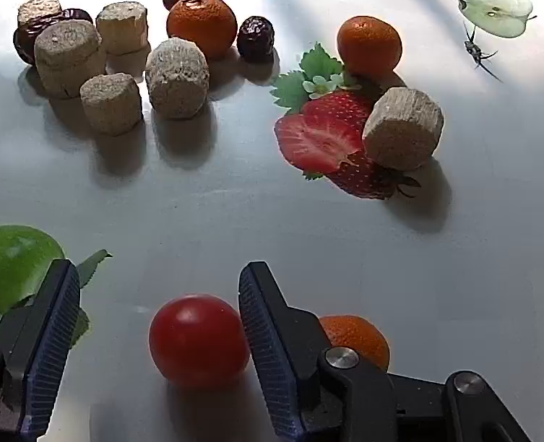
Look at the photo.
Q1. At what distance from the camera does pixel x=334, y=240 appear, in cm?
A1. 16.6

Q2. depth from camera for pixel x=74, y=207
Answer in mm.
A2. 162

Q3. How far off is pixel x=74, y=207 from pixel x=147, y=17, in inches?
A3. 4.4

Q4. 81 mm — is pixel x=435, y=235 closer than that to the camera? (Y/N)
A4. N

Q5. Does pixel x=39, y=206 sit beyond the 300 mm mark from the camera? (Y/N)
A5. N

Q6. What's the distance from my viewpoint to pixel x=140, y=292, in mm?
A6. 148

